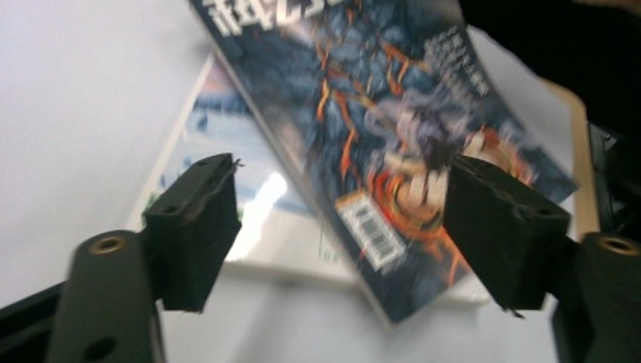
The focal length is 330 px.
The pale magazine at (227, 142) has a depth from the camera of 0.193 m.
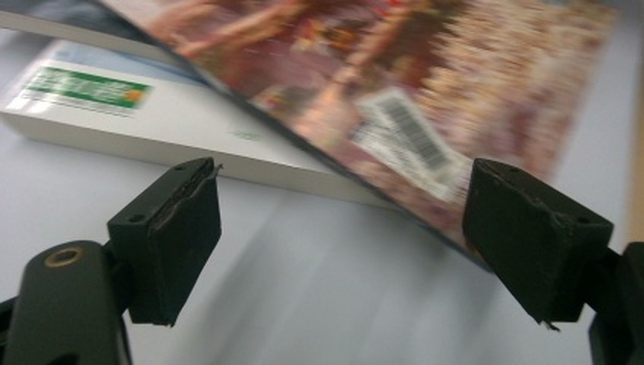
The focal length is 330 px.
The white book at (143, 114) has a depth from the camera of 0.130 m.
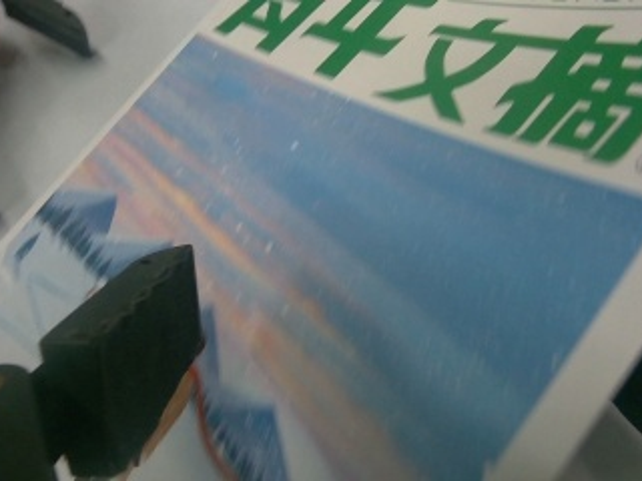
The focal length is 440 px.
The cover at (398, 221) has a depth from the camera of 0.127 m.
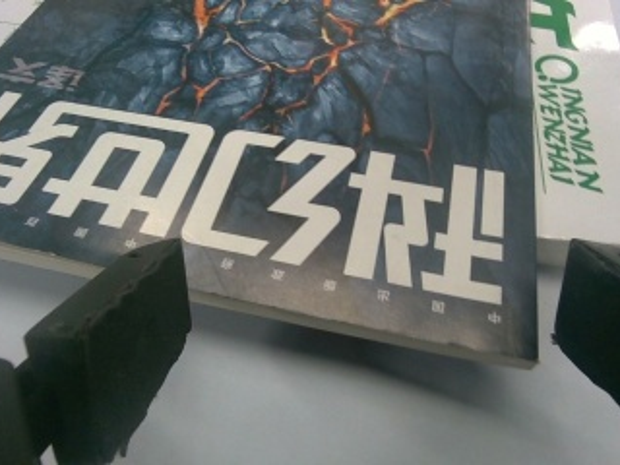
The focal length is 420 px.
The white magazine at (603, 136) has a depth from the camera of 0.132 m.
